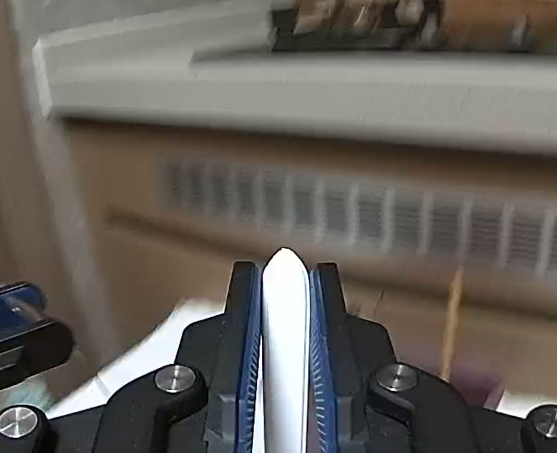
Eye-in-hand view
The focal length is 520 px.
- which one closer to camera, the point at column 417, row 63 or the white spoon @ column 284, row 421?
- The white spoon @ column 284, row 421.
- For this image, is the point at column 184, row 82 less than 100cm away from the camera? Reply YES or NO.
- YES.
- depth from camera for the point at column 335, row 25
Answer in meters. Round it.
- Around 0.70m.
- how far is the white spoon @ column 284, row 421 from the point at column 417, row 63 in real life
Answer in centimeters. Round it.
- Around 35cm.
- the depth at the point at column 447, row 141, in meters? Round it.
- Around 0.40m.
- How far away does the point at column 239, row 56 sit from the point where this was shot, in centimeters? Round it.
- Around 57cm.
